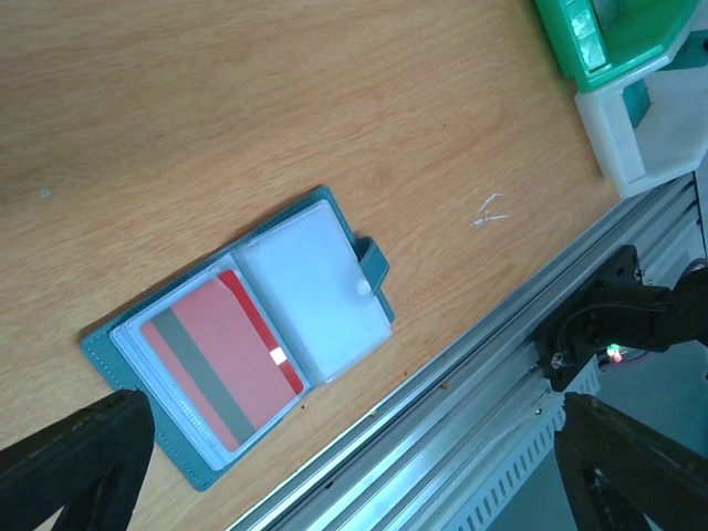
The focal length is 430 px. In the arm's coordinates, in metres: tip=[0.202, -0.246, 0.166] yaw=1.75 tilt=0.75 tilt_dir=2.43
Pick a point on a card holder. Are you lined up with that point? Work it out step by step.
Card holder: at (269, 320)
Where the gripper would land if lowered straight down: (181, 327)
Error right in the image ≈ 0.049 m
Error up in the image ≈ 0.000 m
Image right, in the arm's axes = (cos(yaw), sin(yaw)) = (cos(1.75), sin(1.75)) = (-0.178, 0.984)
Image up, in the arm's axes = (-sin(yaw), cos(yaw)) = (-0.984, -0.178)
Move = error right × image right + error up × image up = 0.049 × (-0.178, 0.984) + 0.000 × (-0.984, -0.178) = (-0.009, 0.048) m
Goal = tip + move = (0.202, -0.246) + (-0.009, 0.048) = (0.193, -0.198) m
Distance to move = √((-0.009)² + 0.048²) = 0.049 m
Lined up (within 0.02 m)? 0.049 ≥ 0.02, so no
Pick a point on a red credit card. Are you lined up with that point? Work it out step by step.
Red credit card: at (212, 340)
Where the gripper would land if lowered straight down: (181, 327)
Error right in the image ≈ 0.015 m
Error up in the image ≈ -0.008 m
Image right, in the arm's axes = (cos(yaw), sin(yaw)) = (cos(1.75), sin(1.75)) = (-0.178, 0.984)
Image up, in the arm's axes = (-sin(yaw), cos(yaw)) = (-0.984, -0.178)
Move = error right × image right + error up × image up = 0.015 × (-0.178, 0.984) + (-0.008) × (-0.984, -0.178) = (0.005, 0.016) m
Goal = tip + move = (0.202, -0.246) + (0.005, 0.016) = (0.207, -0.230) m
Distance to move = √(0.005² + 0.016²) = 0.017 m
Lined up (within 0.02 m)? 0.017 < 0.02, so yes
